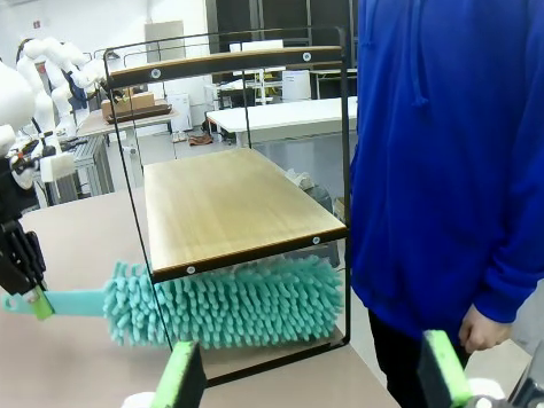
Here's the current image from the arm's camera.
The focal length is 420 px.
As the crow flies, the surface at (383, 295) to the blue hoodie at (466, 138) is 281 millimeters.
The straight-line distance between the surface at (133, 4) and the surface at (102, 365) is 6283 millimeters.
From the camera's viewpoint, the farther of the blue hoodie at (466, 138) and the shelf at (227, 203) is the shelf.
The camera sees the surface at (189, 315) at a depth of 436 millimeters.
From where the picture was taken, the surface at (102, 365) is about 476 millimeters away.
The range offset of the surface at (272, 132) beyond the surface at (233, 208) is 1403 millimeters.
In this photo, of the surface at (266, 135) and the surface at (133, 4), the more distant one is the surface at (133, 4).
